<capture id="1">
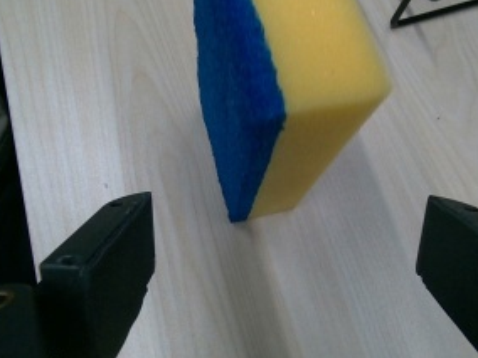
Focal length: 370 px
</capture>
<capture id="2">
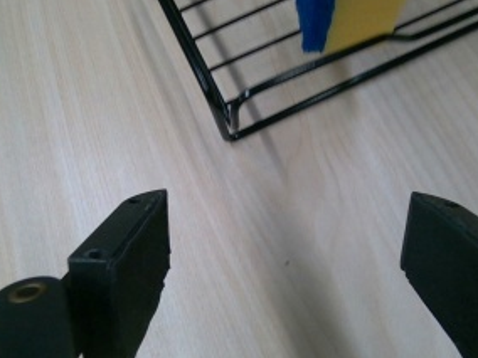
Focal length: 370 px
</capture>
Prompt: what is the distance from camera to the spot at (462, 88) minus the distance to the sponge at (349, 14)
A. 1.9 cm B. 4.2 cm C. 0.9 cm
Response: B

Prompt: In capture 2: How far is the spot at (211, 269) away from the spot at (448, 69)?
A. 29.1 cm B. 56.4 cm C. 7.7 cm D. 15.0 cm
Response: D

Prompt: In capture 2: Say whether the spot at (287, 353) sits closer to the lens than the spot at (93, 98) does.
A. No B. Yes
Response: B

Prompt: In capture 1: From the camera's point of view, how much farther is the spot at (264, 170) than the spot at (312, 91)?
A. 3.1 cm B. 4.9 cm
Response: A

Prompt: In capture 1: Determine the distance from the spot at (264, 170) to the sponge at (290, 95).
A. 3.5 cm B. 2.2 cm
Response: A

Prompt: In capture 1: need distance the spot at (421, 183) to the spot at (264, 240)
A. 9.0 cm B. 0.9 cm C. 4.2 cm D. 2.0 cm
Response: A

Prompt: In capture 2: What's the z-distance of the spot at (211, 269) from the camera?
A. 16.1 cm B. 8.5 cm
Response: A

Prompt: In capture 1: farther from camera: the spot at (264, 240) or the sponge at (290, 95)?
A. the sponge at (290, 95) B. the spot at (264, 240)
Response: B

